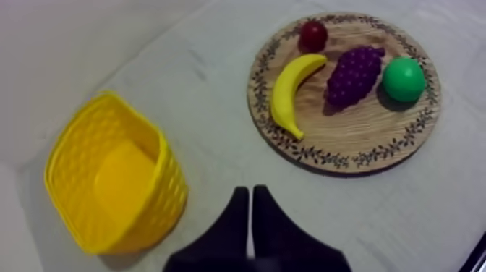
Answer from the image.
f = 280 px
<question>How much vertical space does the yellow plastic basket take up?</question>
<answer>~0.112 metres</answer>
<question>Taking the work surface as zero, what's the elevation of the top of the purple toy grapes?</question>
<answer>~0.055 metres</answer>
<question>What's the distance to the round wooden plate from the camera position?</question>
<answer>~0.375 metres</answer>
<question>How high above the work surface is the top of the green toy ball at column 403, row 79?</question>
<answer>~0.064 metres</answer>
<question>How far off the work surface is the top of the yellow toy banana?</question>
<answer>~0.041 metres</answer>
